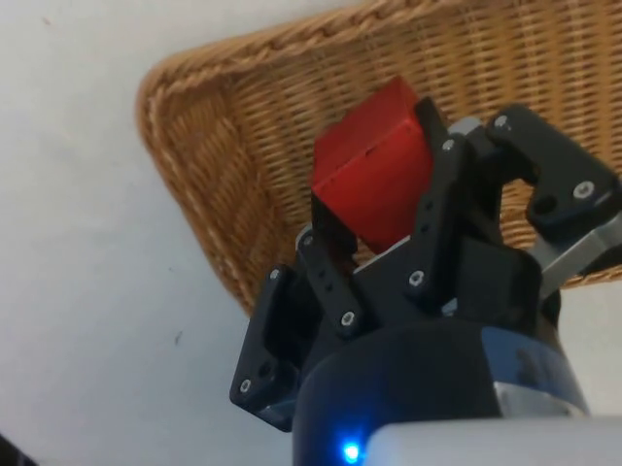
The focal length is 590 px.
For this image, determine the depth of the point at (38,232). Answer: ~41.1 cm
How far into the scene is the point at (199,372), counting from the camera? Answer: ~49.0 cm
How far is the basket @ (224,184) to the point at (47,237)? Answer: ~15.9 cm
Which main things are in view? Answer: A gripper, a red cube and a wicker basket
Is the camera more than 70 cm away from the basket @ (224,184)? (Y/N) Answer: N
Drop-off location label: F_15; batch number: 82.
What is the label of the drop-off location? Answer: The drop-off location label is F_15.
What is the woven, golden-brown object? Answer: It is a wicker basket.
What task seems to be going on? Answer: Moving a block into or out of a container
